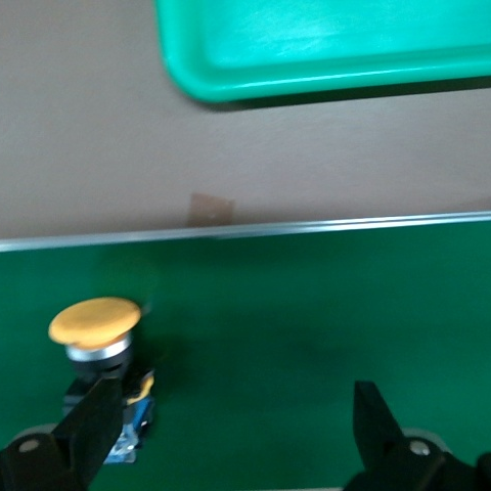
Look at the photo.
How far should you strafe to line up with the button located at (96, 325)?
left: 6.8 cm
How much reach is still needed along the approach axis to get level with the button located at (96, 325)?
2.2 cm
